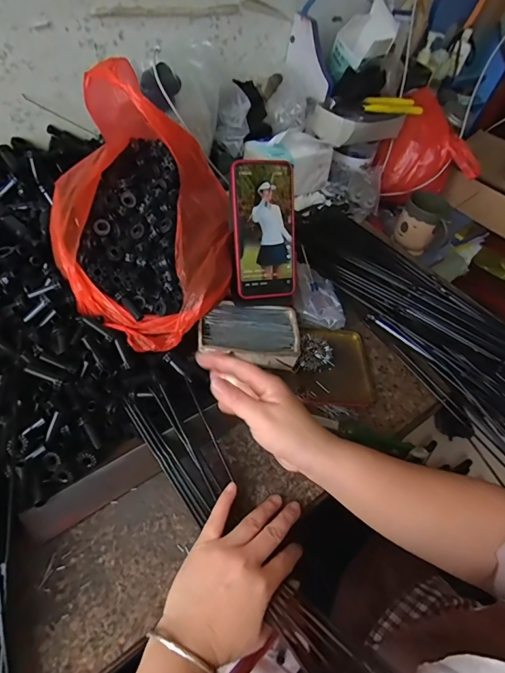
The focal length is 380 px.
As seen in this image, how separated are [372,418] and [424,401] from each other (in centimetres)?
8.6

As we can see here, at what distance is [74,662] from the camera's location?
30.0 centimetres

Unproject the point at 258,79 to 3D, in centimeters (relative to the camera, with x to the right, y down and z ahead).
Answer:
(1.2, -51.7, 77.2)

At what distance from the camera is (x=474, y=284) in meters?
1.606

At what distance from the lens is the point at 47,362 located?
396 millimetres

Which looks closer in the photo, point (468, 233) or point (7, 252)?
point (7, 252)

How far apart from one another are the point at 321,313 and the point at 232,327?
13.1 cm

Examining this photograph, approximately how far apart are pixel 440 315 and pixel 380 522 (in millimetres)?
303

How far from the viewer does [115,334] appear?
433mm

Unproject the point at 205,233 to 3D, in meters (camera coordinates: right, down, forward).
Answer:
(-0.058, -0.128, 0.475)

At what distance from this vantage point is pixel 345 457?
0.323m

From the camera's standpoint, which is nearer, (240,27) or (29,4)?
(29,4)

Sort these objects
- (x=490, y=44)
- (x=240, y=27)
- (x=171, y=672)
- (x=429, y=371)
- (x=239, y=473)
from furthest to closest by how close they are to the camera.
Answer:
1. (x=490, y=44)
2. (x=240, y=27)
3. (x=429, y=371)
4. (x=239, y=473)
5. (x=171, y=672)

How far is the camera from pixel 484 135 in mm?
1141

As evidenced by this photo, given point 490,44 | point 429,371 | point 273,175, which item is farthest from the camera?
point 490,44

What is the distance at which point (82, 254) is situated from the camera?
0.430m

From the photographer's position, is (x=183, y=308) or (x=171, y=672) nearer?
(x=171, y=672)

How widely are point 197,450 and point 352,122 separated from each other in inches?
26.04

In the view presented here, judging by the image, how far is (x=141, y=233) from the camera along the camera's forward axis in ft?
1.491

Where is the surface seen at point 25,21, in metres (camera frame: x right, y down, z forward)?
(-0.303, -0.419, 0.512)

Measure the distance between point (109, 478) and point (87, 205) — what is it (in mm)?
298

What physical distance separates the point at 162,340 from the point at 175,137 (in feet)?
0.764

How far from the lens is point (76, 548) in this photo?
346 millimetres
